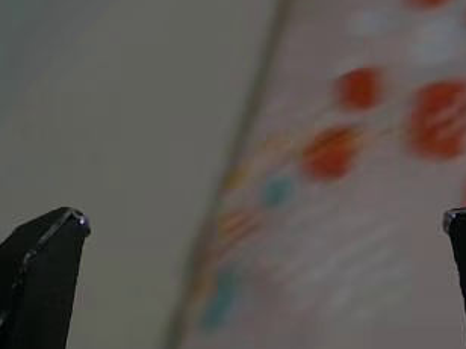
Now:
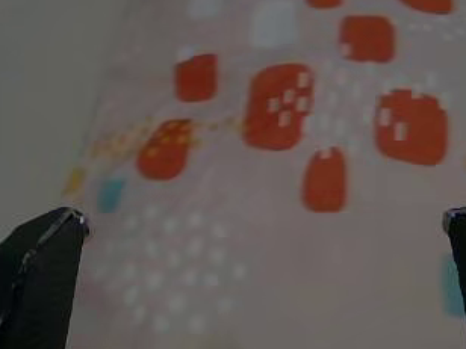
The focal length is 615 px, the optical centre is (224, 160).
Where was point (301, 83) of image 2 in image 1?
[464, 99]
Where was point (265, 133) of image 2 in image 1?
[428, 144]
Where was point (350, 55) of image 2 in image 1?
out of view
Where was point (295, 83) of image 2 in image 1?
[458, 99]
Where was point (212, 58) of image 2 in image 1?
[374, 71]
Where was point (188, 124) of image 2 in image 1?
[350, 132]
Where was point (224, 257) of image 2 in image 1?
[387, 256]
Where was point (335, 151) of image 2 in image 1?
out of view
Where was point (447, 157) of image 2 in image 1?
out of view
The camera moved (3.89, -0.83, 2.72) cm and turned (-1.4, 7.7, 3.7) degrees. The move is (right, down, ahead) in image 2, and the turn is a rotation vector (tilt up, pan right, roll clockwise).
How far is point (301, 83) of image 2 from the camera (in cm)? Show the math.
Match in image 1: (464, 99)
Lens distortion: small
Without the rotation = (464, 99) rotated by (1.4, -7.7, -3.7) degrees = (369, 74)
Parallax in x = 369 - 301 = 68 px
Pixels from centre = 369 - 224 = 145 px
Depth = (focal length · move right - pixels from centre · move ahead) / parallax = (615 · 3.89 - 145 · 2.72) / 68 = (2392.35 - 394.4) / 68 = 1997.95 / 68 = 29.4 cm
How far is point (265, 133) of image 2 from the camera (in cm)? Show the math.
Match in image 1: (428, 144)
Lens distortion: small
Without the rotation = (428, 144) rotated by (1.4, -7.7, -3.7) degrees = (338, 120)
Parallax in x = 338 - 265 = 73 px
Pixels from centre = 338 - 224 = 114 px
Depth = (focal length · move right - pixels from centre · move ahead) / parallax = (615 · 3.89 - 114 · 2.72) / 73 = (2392.35 - 310.08) / 73 = 2082.27 / 73 = 28.5 cm
